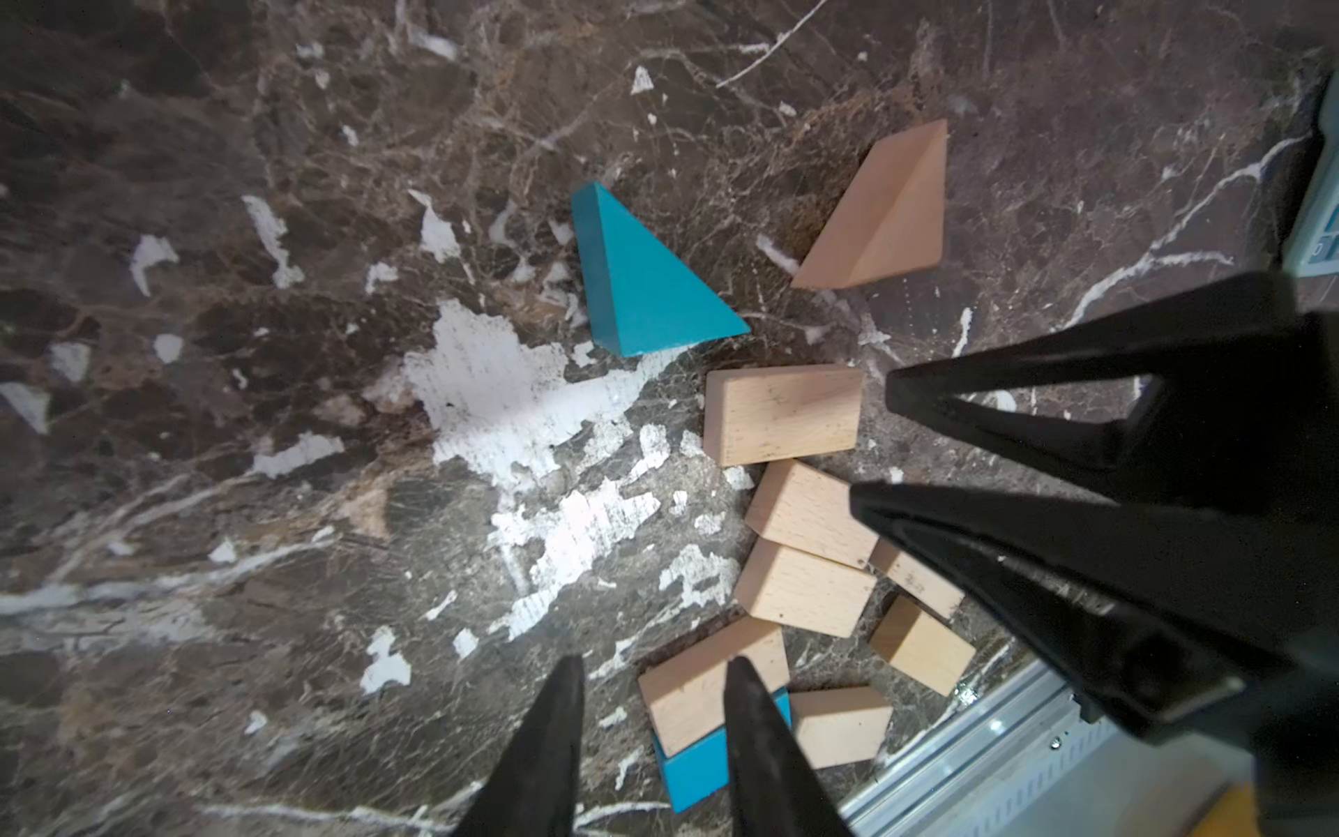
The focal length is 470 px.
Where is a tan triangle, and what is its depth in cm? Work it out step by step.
Position in the image: (881, 217)
Endpoints: (855, 286), (948, 135)
Size in pixels = sqrt((948 - 855)**2 + (286 - 135)**2) = 177 px
True size ~ 5.2 cm
Depth = focal length * true size / size in pixels = 470 * 5.2 / 177 = 13.8 cm
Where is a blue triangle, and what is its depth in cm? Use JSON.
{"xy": [646, 290], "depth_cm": 12.0}
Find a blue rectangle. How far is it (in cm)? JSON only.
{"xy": [696, 768], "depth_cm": 19.3}
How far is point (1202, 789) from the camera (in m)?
0.51
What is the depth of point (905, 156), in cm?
14.9
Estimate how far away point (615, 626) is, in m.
0.18
